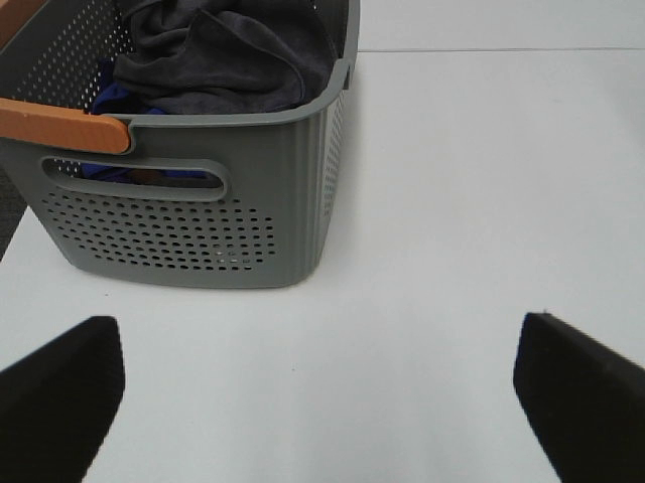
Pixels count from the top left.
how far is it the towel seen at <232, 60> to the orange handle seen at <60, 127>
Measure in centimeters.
Somewhere around 22.9 cm.
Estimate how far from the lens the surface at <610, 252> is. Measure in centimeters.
Somewhere near 46.5 cm.
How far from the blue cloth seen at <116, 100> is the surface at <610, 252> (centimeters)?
It's about 49.1 cm.
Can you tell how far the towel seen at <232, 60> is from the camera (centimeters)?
About 48.1 cm.
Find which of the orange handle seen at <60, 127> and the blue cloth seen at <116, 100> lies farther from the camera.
The more distant is the blue cloth.
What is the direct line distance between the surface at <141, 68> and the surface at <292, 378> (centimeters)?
approx 30.9 cm
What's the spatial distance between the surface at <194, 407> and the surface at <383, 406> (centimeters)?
About 13.8 cm.
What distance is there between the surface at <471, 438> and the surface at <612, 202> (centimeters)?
It comes to 30.1 cm.
